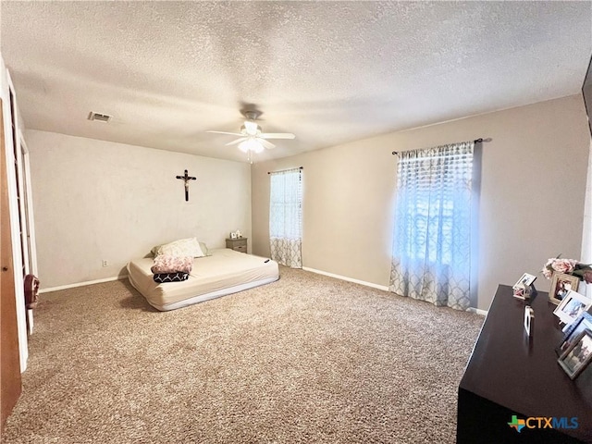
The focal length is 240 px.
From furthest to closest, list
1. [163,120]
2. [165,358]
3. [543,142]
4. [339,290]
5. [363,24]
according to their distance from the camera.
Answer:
[339,290]
[163,120]
[543,142]
[165,358]
[363,24]

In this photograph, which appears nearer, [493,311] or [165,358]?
[493,311]

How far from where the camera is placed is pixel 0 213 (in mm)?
1613

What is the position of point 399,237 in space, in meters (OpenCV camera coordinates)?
(1.50, 0.22, 3.54)

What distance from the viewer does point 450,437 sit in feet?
4.52

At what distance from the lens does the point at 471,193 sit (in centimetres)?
294

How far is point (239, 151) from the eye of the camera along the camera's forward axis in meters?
4.85

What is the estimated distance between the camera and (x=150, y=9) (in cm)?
138

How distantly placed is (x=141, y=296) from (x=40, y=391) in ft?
6.18

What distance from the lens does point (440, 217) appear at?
313 centimetres

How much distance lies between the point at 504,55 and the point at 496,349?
201 cm

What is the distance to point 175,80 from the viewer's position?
2.16m

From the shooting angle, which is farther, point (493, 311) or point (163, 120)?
point (163, 120)

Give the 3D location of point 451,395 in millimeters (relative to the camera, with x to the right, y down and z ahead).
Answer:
(1083, 1205, 1693)

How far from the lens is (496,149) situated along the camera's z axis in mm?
2799

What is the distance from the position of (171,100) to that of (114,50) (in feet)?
2.67

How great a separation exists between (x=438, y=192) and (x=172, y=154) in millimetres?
4742

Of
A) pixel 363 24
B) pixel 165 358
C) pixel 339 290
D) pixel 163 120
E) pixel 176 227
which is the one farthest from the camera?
pixel 176 227

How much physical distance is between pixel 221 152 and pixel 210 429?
14.7 ft

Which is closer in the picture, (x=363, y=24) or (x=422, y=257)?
(x=363, y=24)

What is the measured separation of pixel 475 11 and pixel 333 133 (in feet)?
7.66

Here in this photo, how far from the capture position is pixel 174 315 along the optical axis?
2.91 m

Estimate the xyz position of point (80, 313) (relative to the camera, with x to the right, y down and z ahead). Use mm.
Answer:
(-2627, 1113, 2977)
